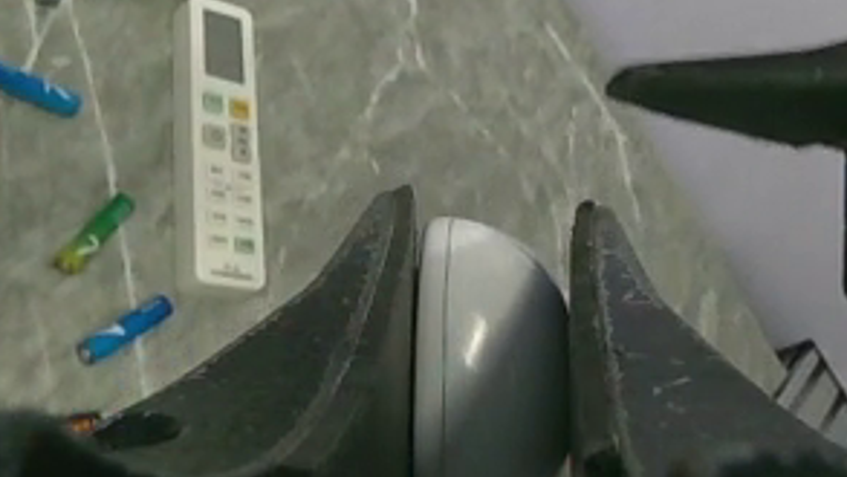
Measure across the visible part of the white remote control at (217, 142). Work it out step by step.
True span ≈ 3.6 cm
Opposite edges: (178, 143), (256, 142)
Apparent span = √((256 - 178)² + (143 - 142)²) = 78 px
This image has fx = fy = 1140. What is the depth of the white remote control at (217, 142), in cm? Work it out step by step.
Depth = focal length · true span / apparent span = 1140 · 3.6 / 78 = 52.6 cm
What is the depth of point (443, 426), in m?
0.116
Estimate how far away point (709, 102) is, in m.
0.258
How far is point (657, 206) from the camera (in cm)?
80.3
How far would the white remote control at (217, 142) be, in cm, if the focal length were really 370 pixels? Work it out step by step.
Depth = focal length · true span / apparent span = 370 · 3.6 / 78 = 17.1 cm
